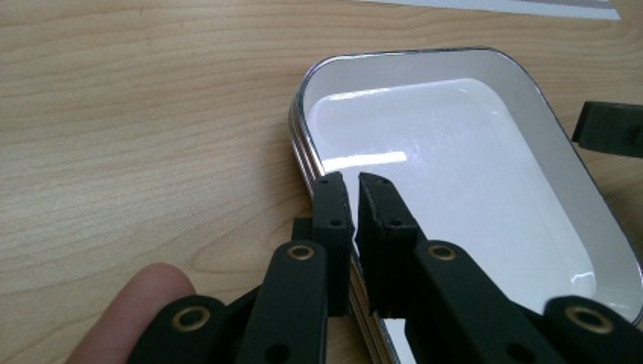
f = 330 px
far object the point at column 367, row 187 vs the point at column 166, row 88	The point at column 166, row 88.
tray pixel	column 455, row 152
